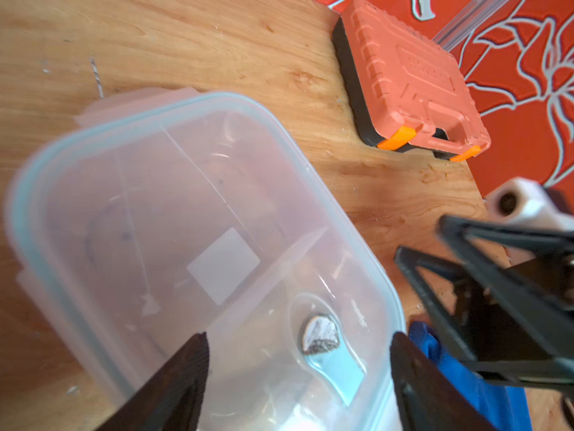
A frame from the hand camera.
Compared with the divided lunch box at (154, 193), the point at (419, 154) is farther from the lens by 20 cm.
Measured in 3D, the distance from the divided lunch box at (154, 193) to the point at (419, 154) is 37 cm.
From where the picture was taken, the point at (456, 90) is about 38 cm away.
Comparing how far the point at (16, 399) and the point at (533, 218) are from the camera, the nearer is the point at (16, 399).
The photo places the point at (200, 306) at a depth of 17 cm.
